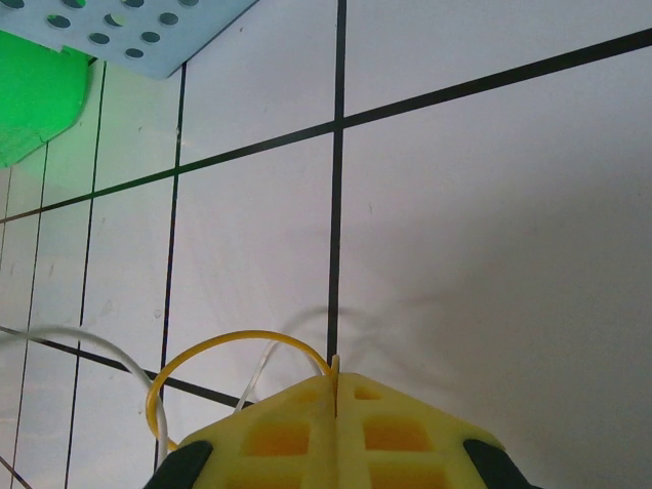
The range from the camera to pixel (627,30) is 8.8 centimeters.
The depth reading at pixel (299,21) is 15.5 centimeters.
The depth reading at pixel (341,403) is 7.5 centimeters.
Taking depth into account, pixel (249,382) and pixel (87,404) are 14.6 centimeters apart.
